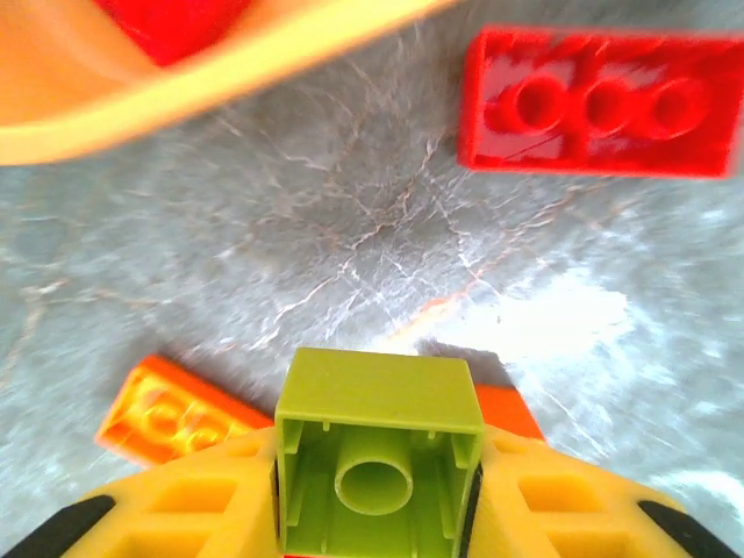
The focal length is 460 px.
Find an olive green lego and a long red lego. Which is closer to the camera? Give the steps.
Olive green lego: at (363, 502), depth ≈ 7.9 cm
Long red lego: at (559, 101), depth ≈ 10.8 cm
Depths: 7.9 < 10.8
Answer: olive green lego
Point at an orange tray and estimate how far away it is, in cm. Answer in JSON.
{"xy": [81, 92], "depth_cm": 11.3}
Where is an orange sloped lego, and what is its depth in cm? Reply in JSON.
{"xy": [166, 415], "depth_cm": 14.8}
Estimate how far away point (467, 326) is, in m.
0.148
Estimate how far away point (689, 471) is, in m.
0.163
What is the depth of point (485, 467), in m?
0.072
